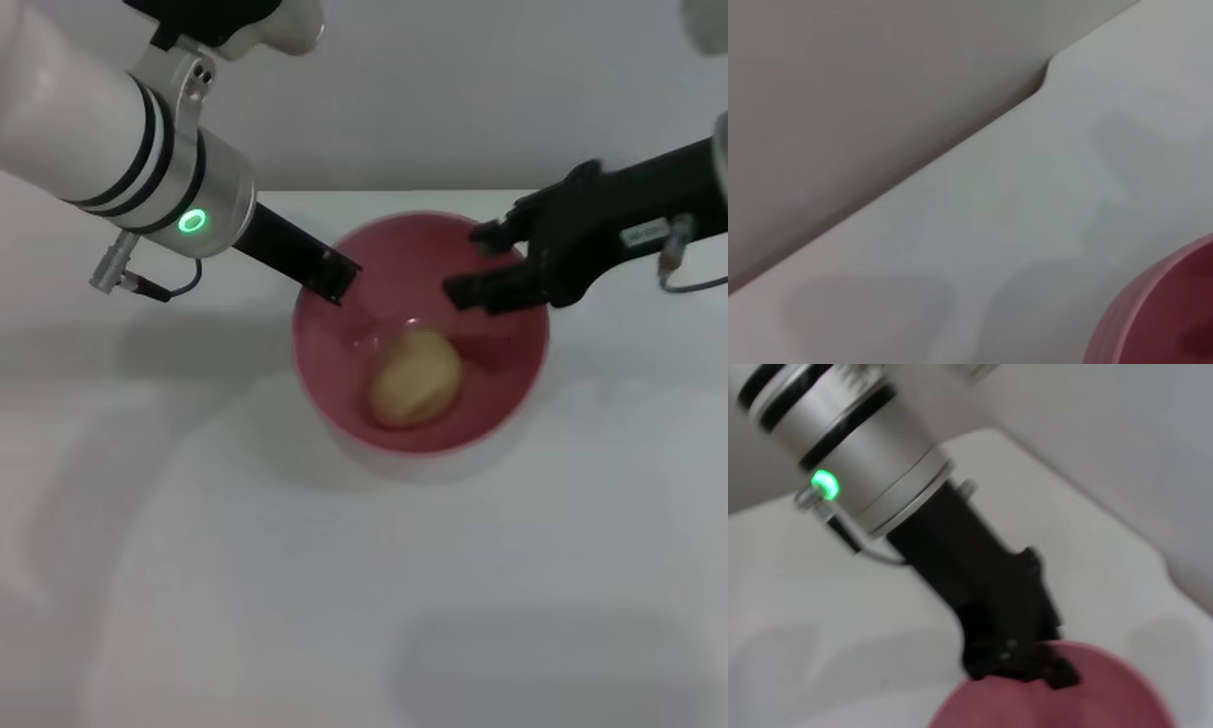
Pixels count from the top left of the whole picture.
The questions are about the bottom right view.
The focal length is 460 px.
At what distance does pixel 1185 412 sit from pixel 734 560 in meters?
0.52

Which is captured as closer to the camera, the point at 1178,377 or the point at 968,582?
the point at 968,582

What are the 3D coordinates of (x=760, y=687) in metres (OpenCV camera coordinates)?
(-0.199, 0.130, 0.429)

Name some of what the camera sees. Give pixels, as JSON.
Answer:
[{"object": "pink bowl", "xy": [1107, 697]}]

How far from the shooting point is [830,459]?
0.22 metres

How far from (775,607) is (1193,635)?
0.42 meters

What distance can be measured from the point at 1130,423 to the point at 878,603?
319 millimetres

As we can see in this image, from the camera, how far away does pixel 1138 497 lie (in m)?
0.51

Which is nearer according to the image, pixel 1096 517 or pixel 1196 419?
pixel 1196 419

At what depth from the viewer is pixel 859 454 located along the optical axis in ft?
0.71

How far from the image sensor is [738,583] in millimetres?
529

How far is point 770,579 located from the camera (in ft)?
1.73

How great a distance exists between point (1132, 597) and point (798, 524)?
1.362 ft

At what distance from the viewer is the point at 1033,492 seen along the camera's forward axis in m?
0.59

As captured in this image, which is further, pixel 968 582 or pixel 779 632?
pixel 779 632

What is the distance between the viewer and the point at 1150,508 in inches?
19.59

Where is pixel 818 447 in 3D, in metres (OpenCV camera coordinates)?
(-0.073, -0.046, 0.215)

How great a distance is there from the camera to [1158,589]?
464 mm
